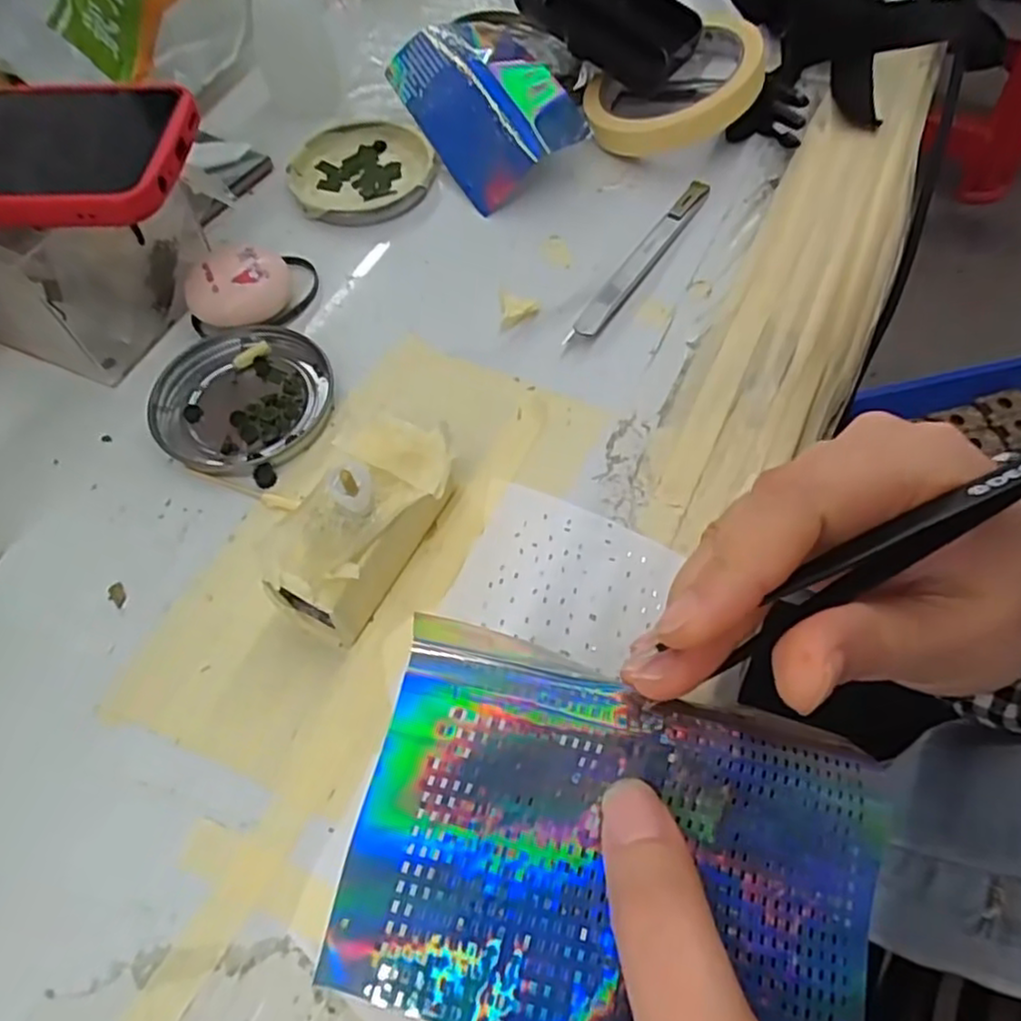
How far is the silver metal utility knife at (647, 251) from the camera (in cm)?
35.0
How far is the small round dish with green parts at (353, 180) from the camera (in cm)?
39.2
